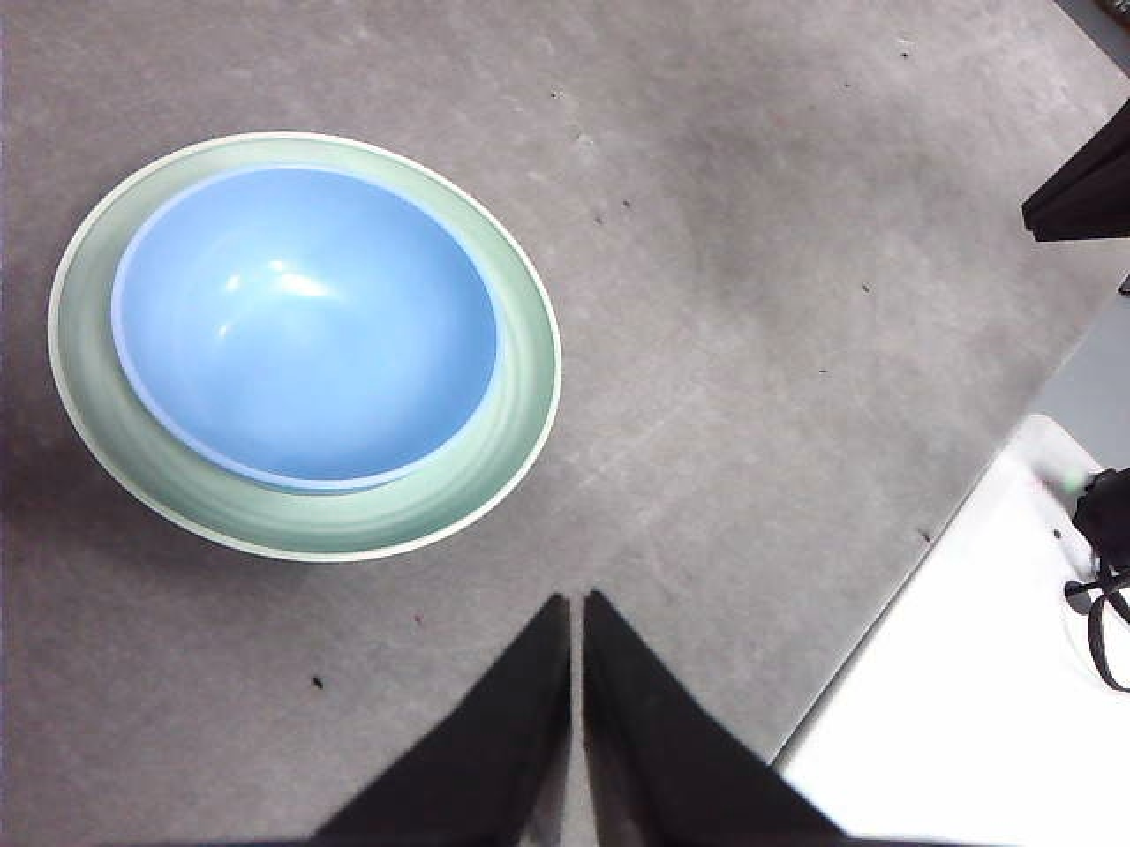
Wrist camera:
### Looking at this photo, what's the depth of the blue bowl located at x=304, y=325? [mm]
346 millimetres

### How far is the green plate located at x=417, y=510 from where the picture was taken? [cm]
31.9 centimetres

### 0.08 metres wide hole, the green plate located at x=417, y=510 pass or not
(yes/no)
no

